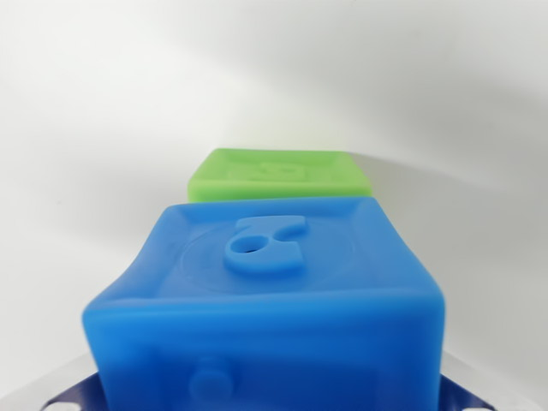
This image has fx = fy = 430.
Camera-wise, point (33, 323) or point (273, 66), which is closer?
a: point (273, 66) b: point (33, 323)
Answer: a: point (273, 66)
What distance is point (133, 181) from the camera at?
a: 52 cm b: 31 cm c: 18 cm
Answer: c: 18 cm
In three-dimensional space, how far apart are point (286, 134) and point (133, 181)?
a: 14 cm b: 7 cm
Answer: b: 7 cm
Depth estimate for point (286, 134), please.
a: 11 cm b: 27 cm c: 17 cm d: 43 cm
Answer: c: 17 cm
